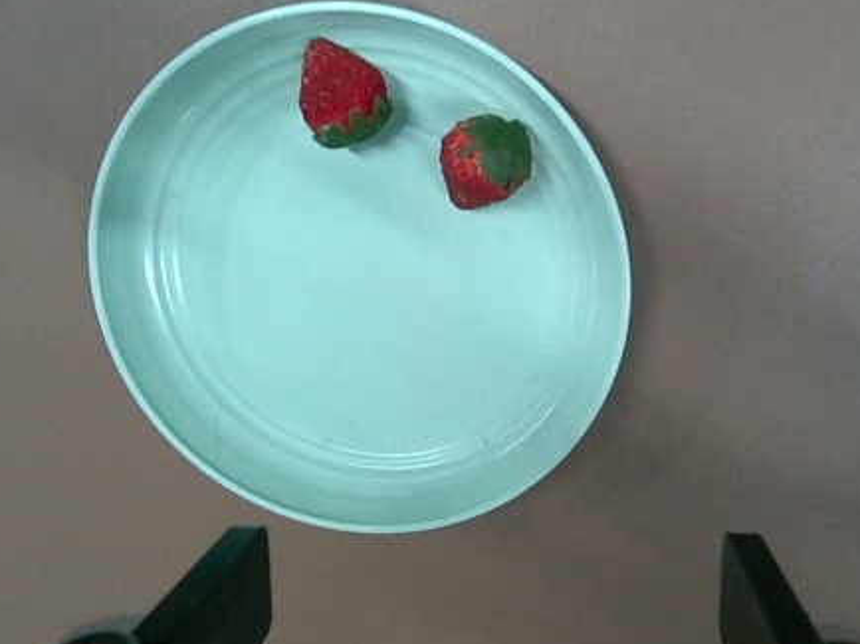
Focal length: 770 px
The lateral shift required before the jaws line up with the red strawberry located at 347,107 is 5.6 centimeters left.
Compared with the jaws, the mint-green plate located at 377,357 is off to the left.
To line the gripper up with the red strawberry located at 347,107 in its own frame, it must move 11.3 centimeters up.
The approach depth from the fingertips to the mint-green plate is about 14.3 centimeters.
Along the tool axis, the red strawberry located at 347,107 sits beyond the tool tip by 10.1 centimeters.
